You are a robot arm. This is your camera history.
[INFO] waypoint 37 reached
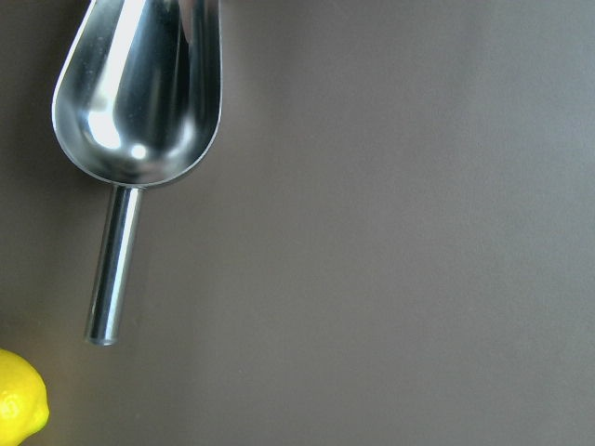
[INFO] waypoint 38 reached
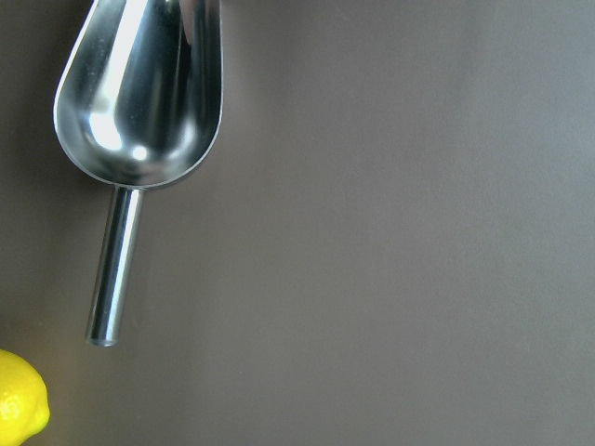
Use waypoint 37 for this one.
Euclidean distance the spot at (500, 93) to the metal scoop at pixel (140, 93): 25.0 cm
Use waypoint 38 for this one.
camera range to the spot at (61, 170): 29.9 cm
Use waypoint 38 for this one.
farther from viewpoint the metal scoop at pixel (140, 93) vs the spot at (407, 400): the spot at (407, 400)
